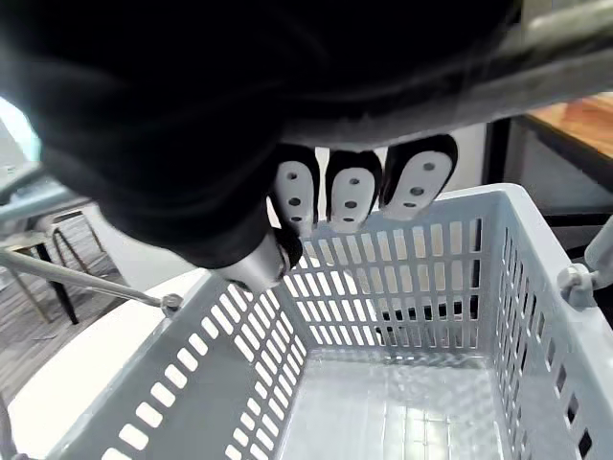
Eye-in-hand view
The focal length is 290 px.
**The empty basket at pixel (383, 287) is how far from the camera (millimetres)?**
287mm.

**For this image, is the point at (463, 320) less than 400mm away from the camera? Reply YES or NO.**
YES.

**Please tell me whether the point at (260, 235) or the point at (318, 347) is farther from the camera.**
The point at (318, 347).

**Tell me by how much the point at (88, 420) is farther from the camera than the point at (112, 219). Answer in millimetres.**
85mm.

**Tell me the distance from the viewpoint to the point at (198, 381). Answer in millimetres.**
218mm.

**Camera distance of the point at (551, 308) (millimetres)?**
127mm.

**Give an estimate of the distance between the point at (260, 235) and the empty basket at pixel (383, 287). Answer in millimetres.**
231mm.

